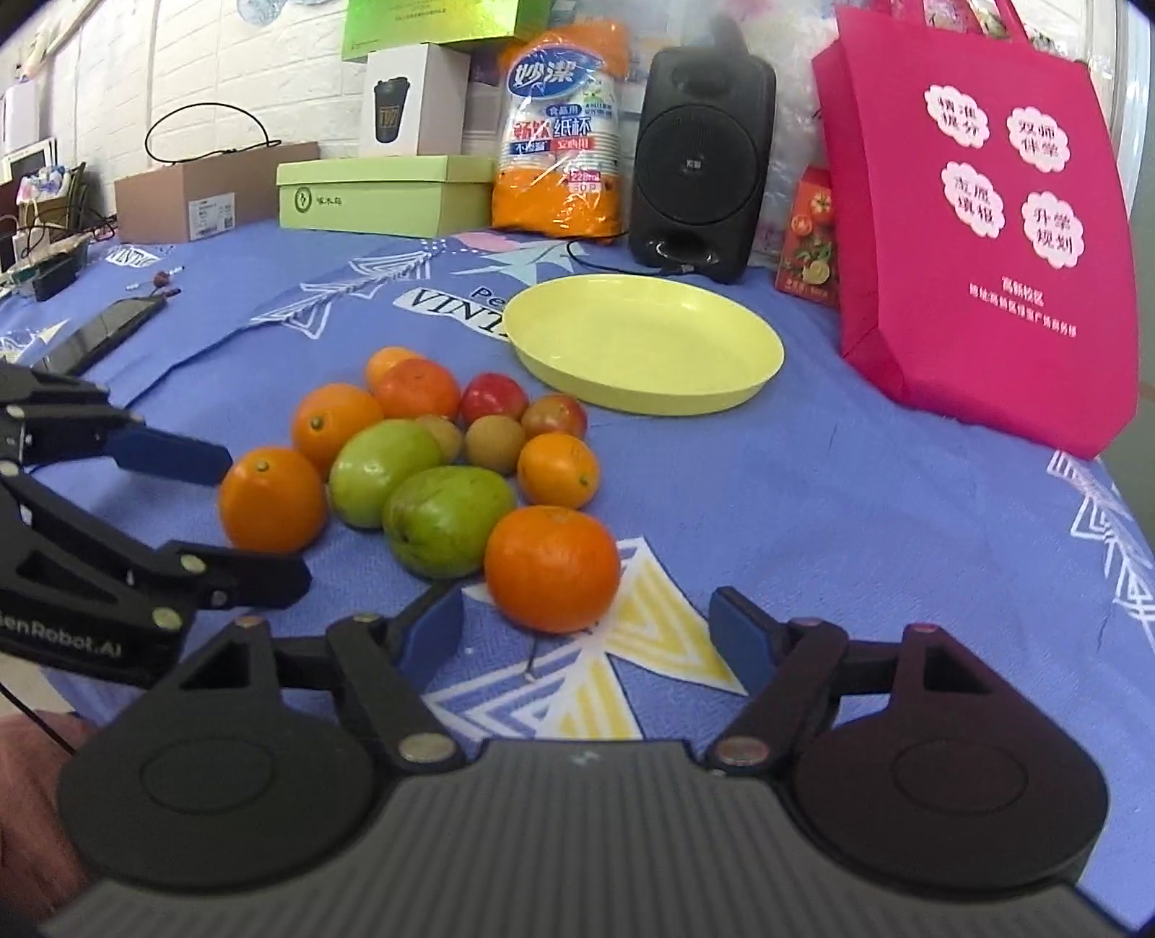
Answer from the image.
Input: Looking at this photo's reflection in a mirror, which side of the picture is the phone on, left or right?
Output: right
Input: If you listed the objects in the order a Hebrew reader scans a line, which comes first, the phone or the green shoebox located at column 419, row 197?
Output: the green shoebox
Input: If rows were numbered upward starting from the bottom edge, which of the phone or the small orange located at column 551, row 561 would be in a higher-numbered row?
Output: the phone
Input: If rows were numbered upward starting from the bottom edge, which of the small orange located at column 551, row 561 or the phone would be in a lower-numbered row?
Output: the small orange
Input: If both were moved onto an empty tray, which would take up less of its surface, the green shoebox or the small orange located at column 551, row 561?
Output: the small orange
